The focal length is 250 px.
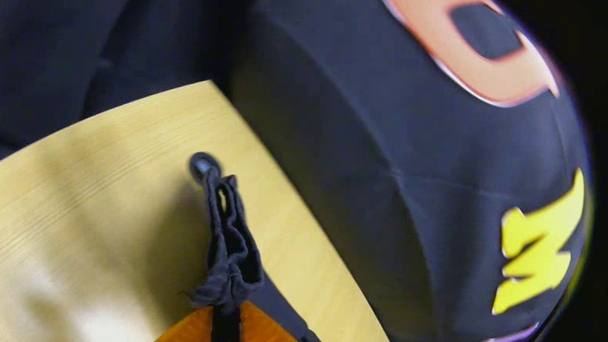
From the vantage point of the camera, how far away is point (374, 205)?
0.41 metres

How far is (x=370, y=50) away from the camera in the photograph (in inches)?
11.87

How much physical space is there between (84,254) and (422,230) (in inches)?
18.93

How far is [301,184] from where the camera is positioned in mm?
453

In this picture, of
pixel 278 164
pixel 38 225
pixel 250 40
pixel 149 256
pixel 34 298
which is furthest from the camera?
pixel 278 164

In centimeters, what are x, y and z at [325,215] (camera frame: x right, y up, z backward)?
(4.3, -9.3, -46.3)

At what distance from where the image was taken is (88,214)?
0.554 ft

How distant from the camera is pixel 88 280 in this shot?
0.456ft

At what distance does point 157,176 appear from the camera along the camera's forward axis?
25.3 centimetres

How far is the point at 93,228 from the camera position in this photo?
16.7 cm

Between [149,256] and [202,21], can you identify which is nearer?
[149,256]

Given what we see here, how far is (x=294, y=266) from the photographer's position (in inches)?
14.57

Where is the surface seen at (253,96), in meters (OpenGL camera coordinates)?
(-0.077, 0.143, -0.396)

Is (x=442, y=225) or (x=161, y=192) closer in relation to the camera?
(x=161, y=192)

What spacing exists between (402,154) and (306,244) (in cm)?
23.4

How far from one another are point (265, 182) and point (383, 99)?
0.778 ft

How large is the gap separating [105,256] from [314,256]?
0.34 meters

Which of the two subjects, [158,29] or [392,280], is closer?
[158,29]

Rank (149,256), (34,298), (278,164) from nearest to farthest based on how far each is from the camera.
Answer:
(34,298) < (149,256) < (278,164)

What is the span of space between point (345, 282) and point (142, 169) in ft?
1.46

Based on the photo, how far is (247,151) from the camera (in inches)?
15.86

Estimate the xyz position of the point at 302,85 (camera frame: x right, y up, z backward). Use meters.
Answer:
(0.005, 0.146, -0.358)

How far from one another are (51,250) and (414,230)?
504 mm
